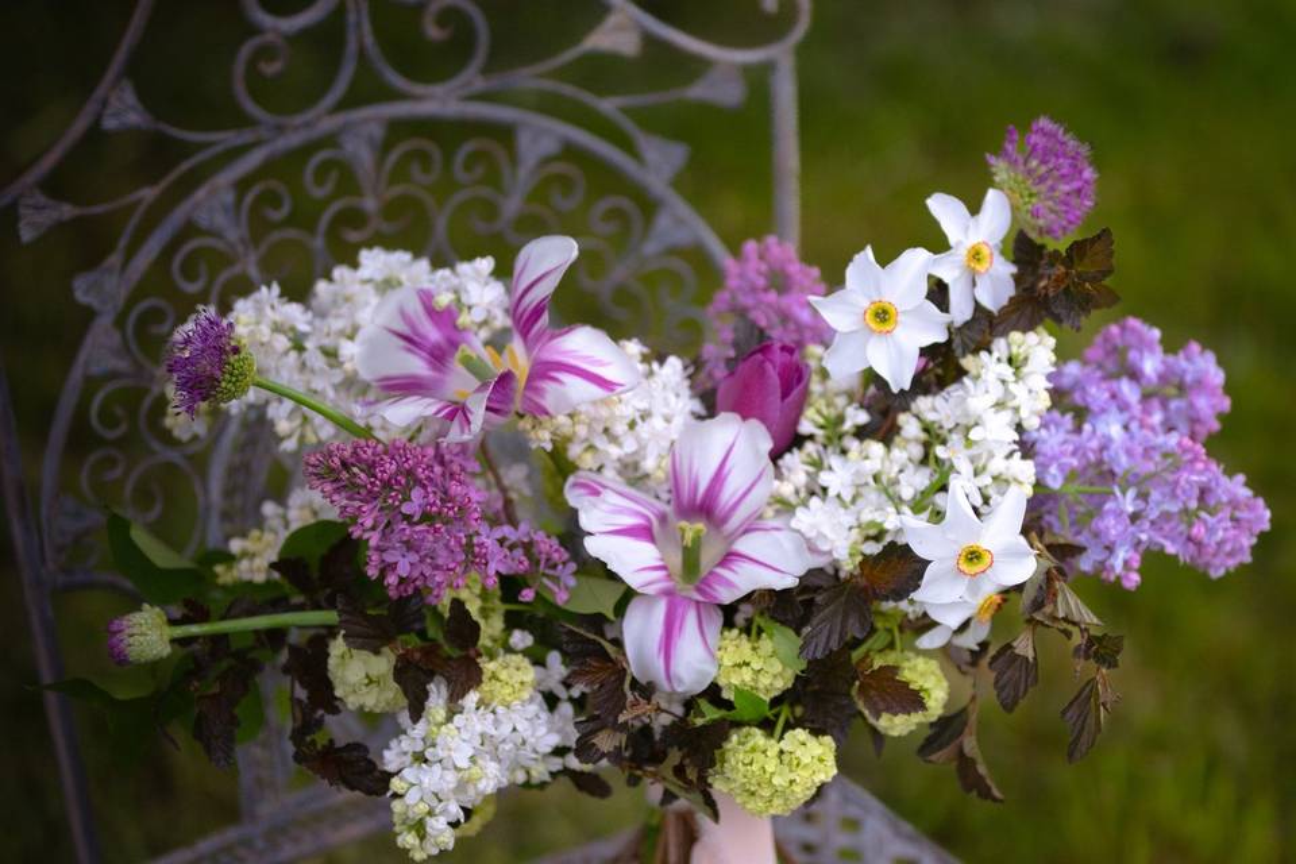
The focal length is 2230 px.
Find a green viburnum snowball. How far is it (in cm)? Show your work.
Location: (774, 768)
Endpoints: (712, 775), (836, 763)
Span in the image = √((836 − 712)² + (775 − 763)²) = 125 px
Physical span ≈ 5.1 cm
Depth = focal length × physical span / span in the image = 2230 × 5.1 / 125 = 91.0 cm
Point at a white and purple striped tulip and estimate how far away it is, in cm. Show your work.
Location: (691, 546)
Endpoints: (651, 681), (732, 413)
Span in the image = √((732 − 651)² + (681 − 413)²) = 280 px
Physical span ≈ 11.6 cm
Depth = focal length × physical span / span in the image = 2230 × 11.6 / 280 = 92.4 cm
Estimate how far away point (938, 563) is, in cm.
88.5
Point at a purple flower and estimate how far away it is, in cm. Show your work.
Location: (483, 371)
Endpoints: (357, 366), (613, 342)
Span in the image = √((613 − 357)² + (366 − 342)²) = 257 px
Physical span ≈ 10.8 cm
Depth = focal length × physical span / span in the image = 2230 × 10.8 / 257 = 93.7 cm
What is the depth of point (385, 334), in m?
0.954
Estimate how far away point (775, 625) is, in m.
0.931
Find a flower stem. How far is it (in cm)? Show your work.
Location: (255, 624)
Endpoints: (168, 632), (336, 616)
Span in the image = √((336 − 168)² + (632 − 616)²) = 169 px
Physical span ≈ 7.2 cm
Depth = focal length × physical span / span in the image = 2230 × 7.2 / 169 = 95.0 cm
